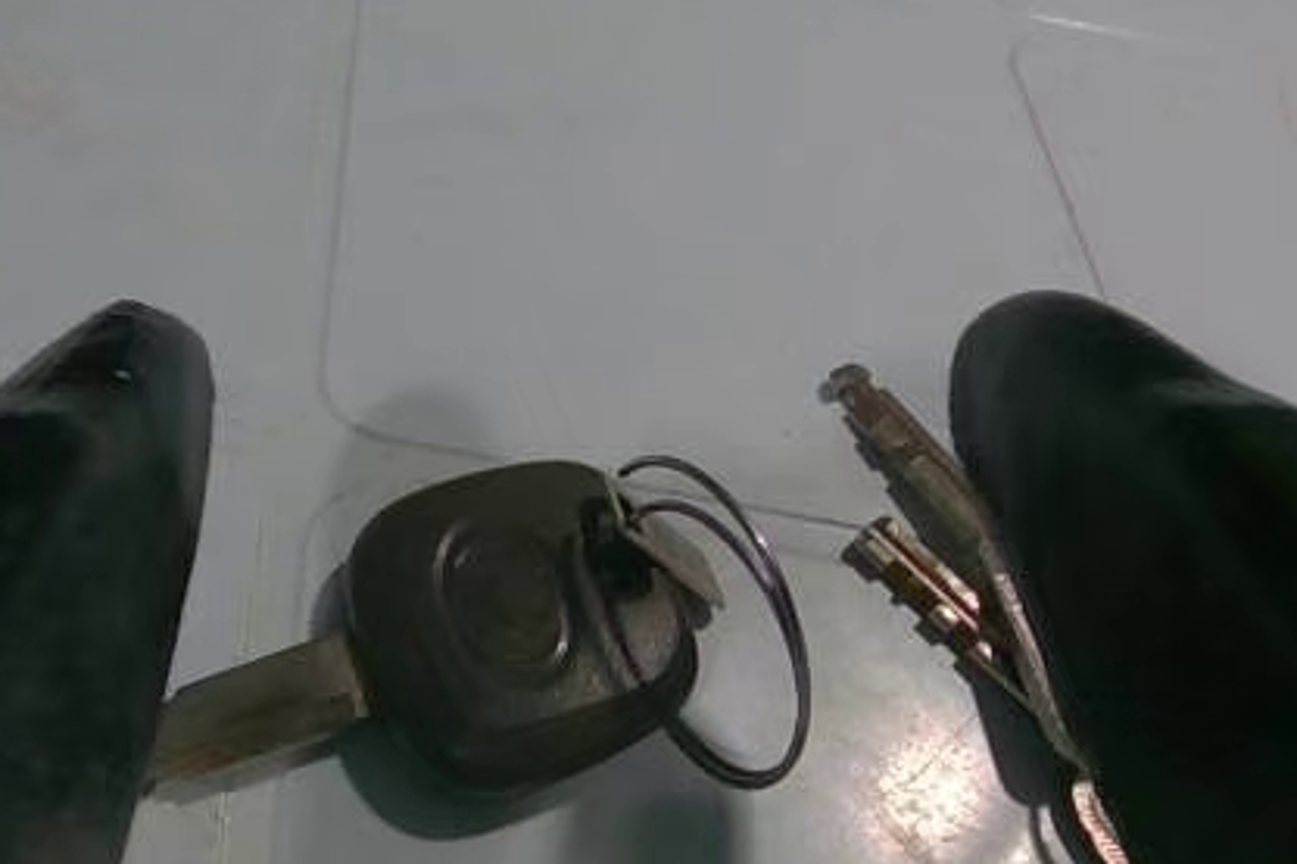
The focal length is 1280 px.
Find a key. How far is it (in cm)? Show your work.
Location: (515, 634)
Edge pixels: (431, 770), (442, 486)
Span in the image = √((442 - 431)² + (770 - 486)²) = 284 px
Real span ≈ 2.9 cm
Distance from the camera = focal length × real span / span in the image = 1280 × 2.9 / 284 = 13.1 cm
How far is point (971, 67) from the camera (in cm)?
22.1
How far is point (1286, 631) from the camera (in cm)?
6.5
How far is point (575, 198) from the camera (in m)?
0.19
